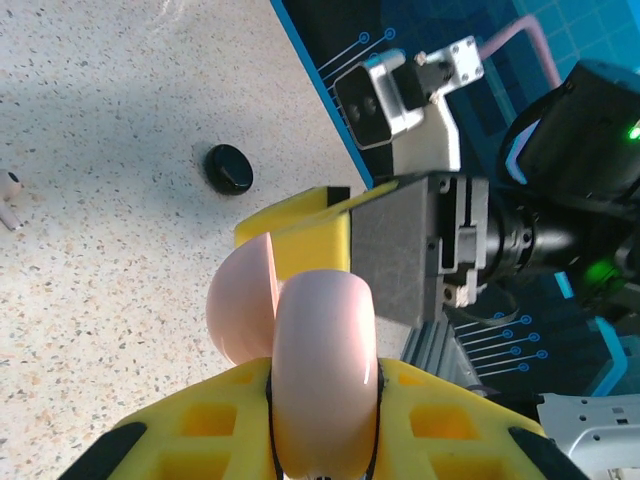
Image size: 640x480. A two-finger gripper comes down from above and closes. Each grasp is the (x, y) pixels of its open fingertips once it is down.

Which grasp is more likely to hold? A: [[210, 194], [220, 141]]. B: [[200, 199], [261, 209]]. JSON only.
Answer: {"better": "A", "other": "misses"}

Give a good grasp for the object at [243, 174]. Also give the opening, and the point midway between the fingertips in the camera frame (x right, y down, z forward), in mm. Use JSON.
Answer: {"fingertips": [[201, 140], [246, 204]], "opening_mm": 70, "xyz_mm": [-88, -62, 362]}

